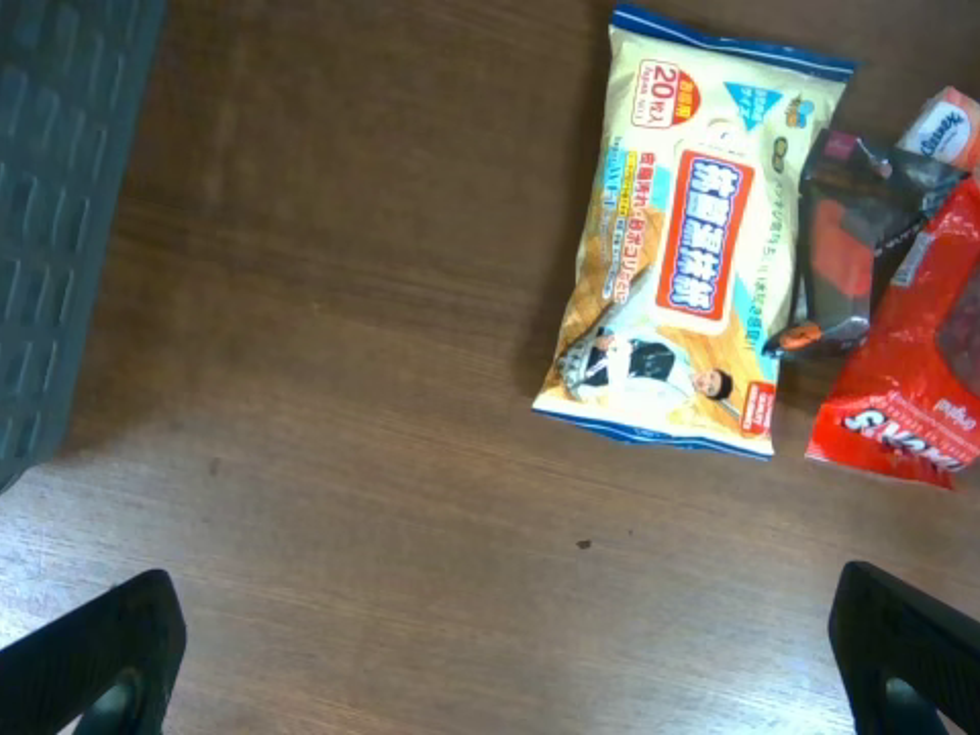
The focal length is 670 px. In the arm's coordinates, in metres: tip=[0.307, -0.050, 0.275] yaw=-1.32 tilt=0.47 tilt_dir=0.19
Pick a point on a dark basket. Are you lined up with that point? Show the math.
Dark basket: pixel (1, 80)
Where the gripper would land: (495, 433)
Gap right in the image ≈ -0.190 m
Gap up in the image ≈ 0.144 m
Image right, in the arm's axes = (cos(yaw), sin(yaw)) = (cos(-1.32), sin(-1.32)) = (0.248, -0.969)
Image up, in the arm's axes = (-sin(yaw), cos(yaw)) = (0.969, 0.248)
Move = gap right · image right + gap up · image up = -0.190 · (0.248, -0.969) + 0.144 · (0.969, 0.248) = (0.092, 0.220) m
New position = tip + move = (0.307, -0.050) + (0.092, 0.220) = (0.399, 0.170) m
Length of the move = √(0.092² + 0.220²) = 0.238 m
Lined up (within 0.02 m)? 0.238 ≥ 0.02, so no
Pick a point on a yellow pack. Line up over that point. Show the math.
Yellow pack: pixel (662, 376)
Where the gripper would land: (495, 433)
Gap right in the image ≈ 0.088 m
Gap up in the image ≈ 0.033 m
Image right, in the arm's axes = (cos(yaw), sin(yaw)) = (cos(-1.32), sin(-1.32)) = (0.248, -0.969)
Image up, in the arm's axes = (-sin(yaw), cos(yaw)) = (0.969, 0.248)
Move = gap right · image right + gap up · image up = 0.088 · (0.248, -0.969) + 0.033 · (0.969, 0.248) = (0.054, -0.077) m
New position = tip + move = (0.307, -0.050) + (0.054, -0.077) = (0.361, -0.127) m
Length of the move = √(0.054² + (-0.077)²) = 0.094 m
Lined up already (within 0.02 m)? 0.094 ≥ 0.02, so no
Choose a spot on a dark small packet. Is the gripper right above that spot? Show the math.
Dark small packet: pixel (874, 186)
Where the gripper would land: (495, 433)
Gap right in the image ≈ 0.206 m
Gap up in the image ≈ 0.138 m
Image right, in the arm's axes = (cos(yaw), sin(yaw)) = (cos(-1.32), sin(-1.32)) = (0.248, -0.969)
Image up, in the arm's axes = (-sin(yaw), cos(yaw)) = (0.969, 0.248)
Move = gap right · image right + gap up · image up = 0.206 · (0.248, -0.969) + 0.138 · (0.969, 0.248) = (0.185, -0.165) m
New position = tip + move = (0.307, -0.050) + (0.185, -0.165) = (0.492, -0.215) m
Length of the move = √(0.185² + (-0.165)²) = 0.248 m
Lined up (within 0.02 m)? 0.248 ≥ 0.02, so no
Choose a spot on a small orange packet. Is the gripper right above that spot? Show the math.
Small orange packet: pixel (956, 133)
Where the gripper would land: (495, 433)
Gap right in the image ≈ 0.248 m
Gap up in the image ≈ 0.168 m
Image right, in the arm's axes = (cos(yaw), sin(yaw)) = (cos(-1.32), sin(-1.32)) = (0.248, -0.969)
Image up, in the arm's axes = (-sin(yaw), cos(yaw)) = (0.969, 0.248)
Move = gap right · image right + gap up · image up = 0.248 · (0.248, -0.969) + 0.168 · (0.969, 0.248) = (0.224, -0.199) m
New position = tip + move = (0.307, -0.050) + (0.224, -0.199) = (0.531, -0.249) m
Length of the move = √(0.224² + (-0.199)²) = 0.300 m
Lined up (within 0.02 m)? 0.300 ≥ 0.02, so no
